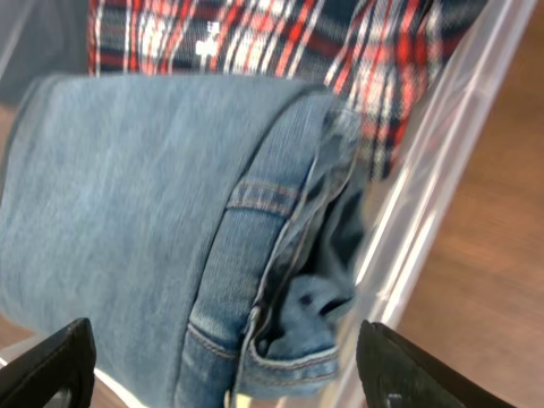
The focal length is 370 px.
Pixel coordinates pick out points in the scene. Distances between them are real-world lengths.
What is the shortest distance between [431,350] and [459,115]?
0.160m

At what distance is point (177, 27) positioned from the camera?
0.712 ft

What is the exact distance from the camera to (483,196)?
25.7cm

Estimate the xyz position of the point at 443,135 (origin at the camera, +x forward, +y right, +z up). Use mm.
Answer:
(265, 117, 47)

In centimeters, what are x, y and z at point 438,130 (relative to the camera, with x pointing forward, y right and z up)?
(26.6, 11.4, 5.1)

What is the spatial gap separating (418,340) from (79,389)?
0.227m

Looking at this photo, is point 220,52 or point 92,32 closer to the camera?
point 220,52

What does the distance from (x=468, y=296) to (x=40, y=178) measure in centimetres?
28.2

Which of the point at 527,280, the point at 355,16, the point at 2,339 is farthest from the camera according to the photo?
the point at 2,339

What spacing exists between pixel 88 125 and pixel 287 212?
0.448ft

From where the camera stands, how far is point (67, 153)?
0.209 metres

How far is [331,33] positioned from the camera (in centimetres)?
20.2

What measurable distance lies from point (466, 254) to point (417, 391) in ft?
0.687

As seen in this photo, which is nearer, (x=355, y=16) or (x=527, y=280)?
(x=355, y=16)

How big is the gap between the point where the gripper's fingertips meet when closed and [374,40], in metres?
0.170

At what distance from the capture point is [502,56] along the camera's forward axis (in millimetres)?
266

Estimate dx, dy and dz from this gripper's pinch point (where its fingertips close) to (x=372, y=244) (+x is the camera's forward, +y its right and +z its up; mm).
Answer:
(169, 79, 7)

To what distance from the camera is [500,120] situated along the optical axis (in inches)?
10.29

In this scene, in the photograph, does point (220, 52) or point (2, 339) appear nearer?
point (220, 52)

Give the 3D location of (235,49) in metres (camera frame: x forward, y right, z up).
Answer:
(0.204, -0.021, 0.087)

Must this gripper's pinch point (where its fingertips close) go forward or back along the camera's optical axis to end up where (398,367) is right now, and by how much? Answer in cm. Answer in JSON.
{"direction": "back", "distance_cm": 1.7}

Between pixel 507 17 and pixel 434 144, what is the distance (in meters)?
0.101

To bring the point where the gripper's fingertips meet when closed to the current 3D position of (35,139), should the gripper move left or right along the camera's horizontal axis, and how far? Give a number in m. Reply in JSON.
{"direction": "left", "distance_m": 0.139}

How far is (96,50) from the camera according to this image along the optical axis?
0.762 ft

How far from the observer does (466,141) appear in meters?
0.263

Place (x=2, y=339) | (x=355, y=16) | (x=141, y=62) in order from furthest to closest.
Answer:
1. (x=2, y=339)
2. (x=141, y=62)
3. (x=355, y=16)

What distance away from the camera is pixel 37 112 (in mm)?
221
